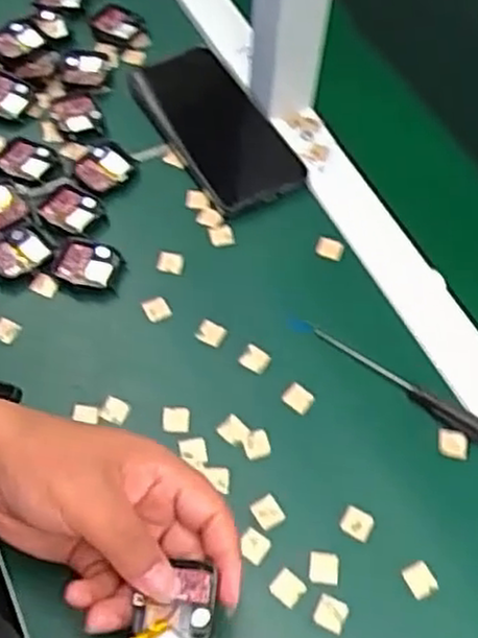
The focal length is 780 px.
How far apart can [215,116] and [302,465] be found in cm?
29.3

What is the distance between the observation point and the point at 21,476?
1.228 feet

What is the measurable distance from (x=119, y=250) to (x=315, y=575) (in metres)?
0.260

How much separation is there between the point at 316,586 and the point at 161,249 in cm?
25.7

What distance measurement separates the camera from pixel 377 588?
1.475 feet

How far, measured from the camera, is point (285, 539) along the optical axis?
0.463 meters

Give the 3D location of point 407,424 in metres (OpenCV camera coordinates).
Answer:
(0.108, 0.068, 0.502)

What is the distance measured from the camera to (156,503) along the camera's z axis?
1.295 feet

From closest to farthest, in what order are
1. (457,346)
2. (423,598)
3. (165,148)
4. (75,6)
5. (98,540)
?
(98,540)
(423,598)
(457,346)
(165,148)
(75,6)

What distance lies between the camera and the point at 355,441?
0.498 metres

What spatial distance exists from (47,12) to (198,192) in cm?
23.9

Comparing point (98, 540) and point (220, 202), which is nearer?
point (98, 540)

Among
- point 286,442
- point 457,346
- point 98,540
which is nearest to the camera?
point 98,540

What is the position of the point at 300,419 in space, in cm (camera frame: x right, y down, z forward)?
(3.9, 6.4, 50.5)

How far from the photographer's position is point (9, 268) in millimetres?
550

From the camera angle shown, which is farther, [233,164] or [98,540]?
[233,164]

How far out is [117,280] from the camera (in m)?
0.547

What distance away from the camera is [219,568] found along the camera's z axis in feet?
1.269

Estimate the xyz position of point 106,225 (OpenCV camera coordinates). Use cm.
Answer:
(-9.6, -6.9, 57.4)

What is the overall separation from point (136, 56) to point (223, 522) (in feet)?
1.449

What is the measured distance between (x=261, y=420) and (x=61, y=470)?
0.542 ft

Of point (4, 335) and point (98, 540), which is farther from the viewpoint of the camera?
point (4, 335)

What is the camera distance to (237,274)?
562mm
